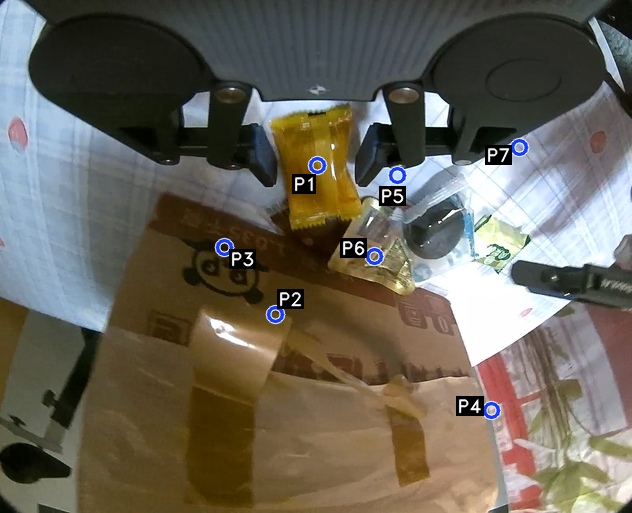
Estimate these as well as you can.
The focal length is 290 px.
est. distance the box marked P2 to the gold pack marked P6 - 5 inches.
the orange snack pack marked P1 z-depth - 6 inches.
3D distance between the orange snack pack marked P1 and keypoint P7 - 6 inches.
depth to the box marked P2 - 4 inches.
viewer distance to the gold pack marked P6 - 8 inches.
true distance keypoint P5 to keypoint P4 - 32 inches.
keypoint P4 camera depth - 25 inches.
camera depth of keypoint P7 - 7 inches.
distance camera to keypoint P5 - 7 inches.
